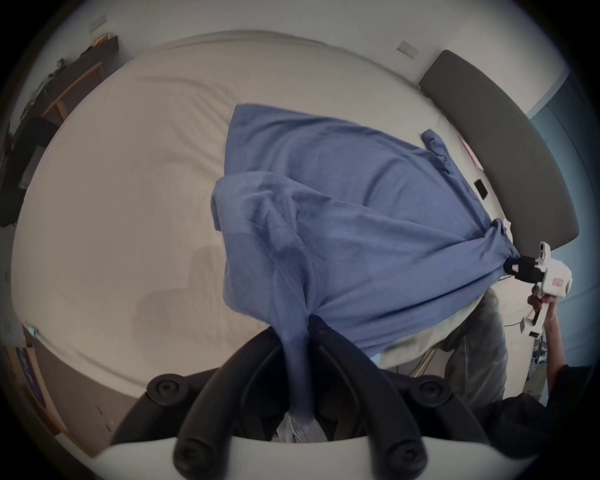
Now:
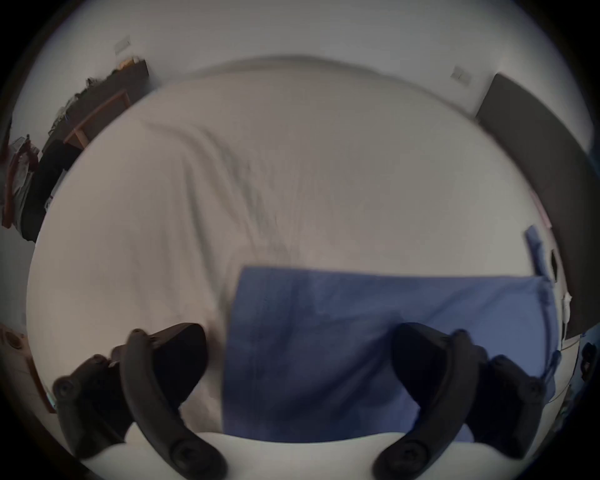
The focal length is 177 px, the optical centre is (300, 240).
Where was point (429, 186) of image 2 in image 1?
[314, 104]
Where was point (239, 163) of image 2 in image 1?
[234, 97]
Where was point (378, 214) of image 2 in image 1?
[286, 108]
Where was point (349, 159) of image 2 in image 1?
[277, 96]
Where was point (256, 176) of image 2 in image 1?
[242, 100]
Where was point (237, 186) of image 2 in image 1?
[235, 102]
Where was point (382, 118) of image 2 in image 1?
[297, 84]
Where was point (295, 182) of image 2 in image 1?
[257, 101]
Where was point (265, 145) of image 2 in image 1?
[244, 92]
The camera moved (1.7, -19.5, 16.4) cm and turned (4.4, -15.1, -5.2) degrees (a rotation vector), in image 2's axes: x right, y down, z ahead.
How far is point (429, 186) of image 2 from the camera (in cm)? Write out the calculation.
In image 1: (314, 104)
Lens distortion: too large to triangulate
Depth ≈ 11.9 cm
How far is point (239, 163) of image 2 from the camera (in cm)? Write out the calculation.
In image 1: (234, 97)
Lens distortion: too large to triangulate
Depth ≈ 11.7 cm
